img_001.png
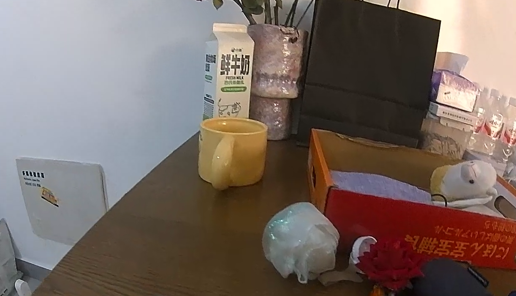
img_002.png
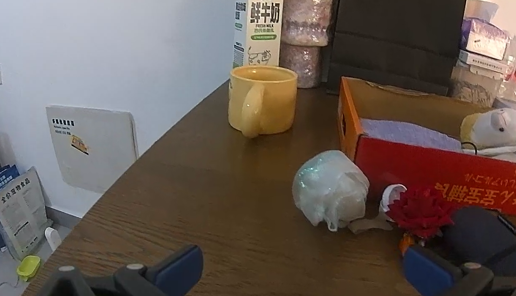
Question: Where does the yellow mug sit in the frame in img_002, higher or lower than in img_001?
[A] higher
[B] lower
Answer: [A]

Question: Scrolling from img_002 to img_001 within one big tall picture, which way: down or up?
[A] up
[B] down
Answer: [A]

